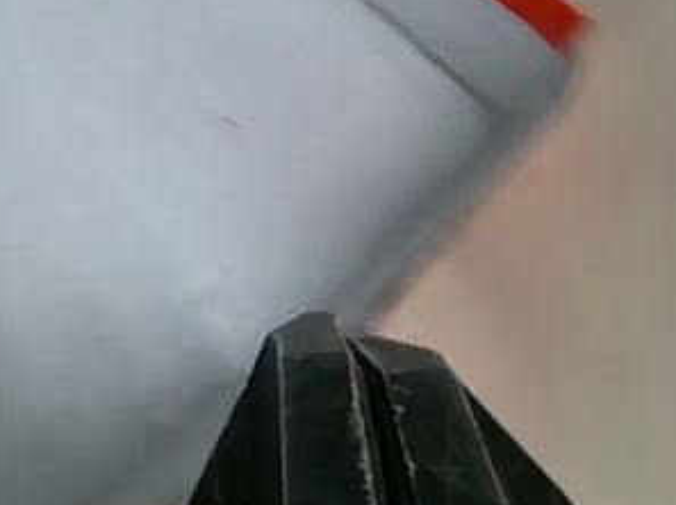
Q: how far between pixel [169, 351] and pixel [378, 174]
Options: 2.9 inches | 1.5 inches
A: 1.5 inches
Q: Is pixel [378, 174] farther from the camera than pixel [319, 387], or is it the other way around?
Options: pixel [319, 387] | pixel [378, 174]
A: pixel [378, 174]
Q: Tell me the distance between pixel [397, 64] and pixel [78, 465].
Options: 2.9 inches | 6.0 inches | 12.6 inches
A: 2.9 inches
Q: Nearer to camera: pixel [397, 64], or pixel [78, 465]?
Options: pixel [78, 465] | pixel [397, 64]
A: pixel [78, 465]
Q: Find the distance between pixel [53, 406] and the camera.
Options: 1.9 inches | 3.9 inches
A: 3.9 inches
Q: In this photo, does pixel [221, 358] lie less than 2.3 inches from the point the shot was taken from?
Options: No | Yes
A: No
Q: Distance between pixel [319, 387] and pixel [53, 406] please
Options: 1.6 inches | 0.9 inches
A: 1.6 inches
